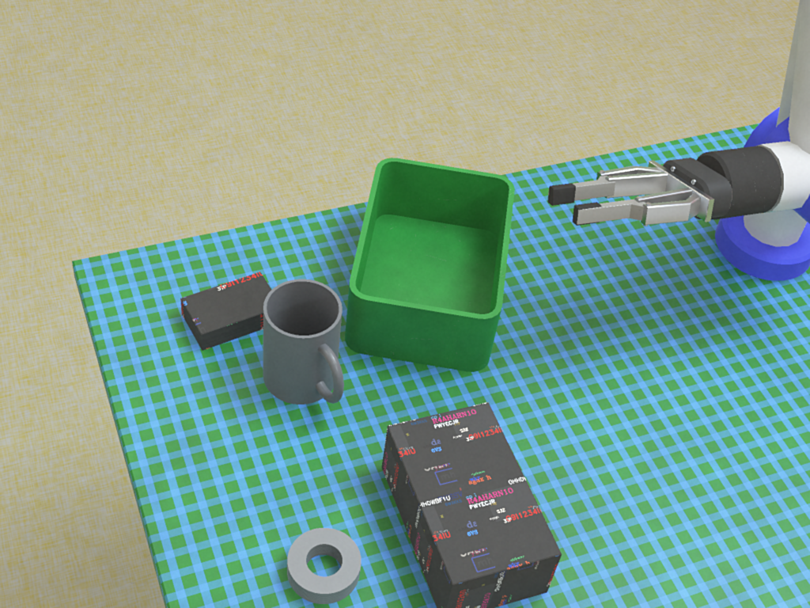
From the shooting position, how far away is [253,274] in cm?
122.6

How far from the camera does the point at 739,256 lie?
4.335ft

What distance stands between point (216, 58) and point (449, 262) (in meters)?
1.43

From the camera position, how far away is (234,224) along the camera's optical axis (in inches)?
87.68

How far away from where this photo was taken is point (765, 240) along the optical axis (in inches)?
51.81

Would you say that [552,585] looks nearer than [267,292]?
Yes

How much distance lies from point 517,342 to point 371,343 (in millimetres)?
160

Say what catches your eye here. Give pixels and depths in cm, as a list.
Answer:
- bin [431,263]: 129.4 cm

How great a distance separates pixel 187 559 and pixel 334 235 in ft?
1.41

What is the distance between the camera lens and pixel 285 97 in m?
2.49

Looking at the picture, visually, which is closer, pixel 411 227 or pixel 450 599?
pixel 450 599

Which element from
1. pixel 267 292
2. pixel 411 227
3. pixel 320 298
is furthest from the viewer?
pixel 411 227

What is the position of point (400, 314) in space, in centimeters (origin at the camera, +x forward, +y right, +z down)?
(114.9, -0.4, 1.1)

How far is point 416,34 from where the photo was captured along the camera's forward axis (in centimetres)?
268.8

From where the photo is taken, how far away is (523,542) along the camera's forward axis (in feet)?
3.26

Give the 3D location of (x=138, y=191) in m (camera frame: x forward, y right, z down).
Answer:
(2.263, -0.517, -0.219)

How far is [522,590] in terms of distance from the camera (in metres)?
1.02

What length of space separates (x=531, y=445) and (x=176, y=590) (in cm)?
36.6
